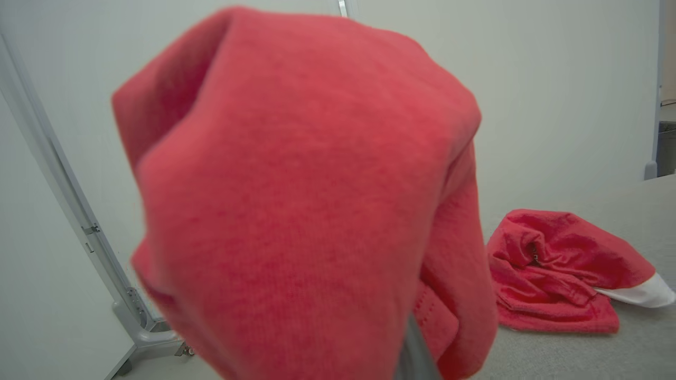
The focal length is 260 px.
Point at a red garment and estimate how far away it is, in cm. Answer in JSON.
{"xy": [550, 301], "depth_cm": 28.7}
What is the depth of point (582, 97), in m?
0.790
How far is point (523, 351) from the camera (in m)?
0.264
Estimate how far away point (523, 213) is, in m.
0.326
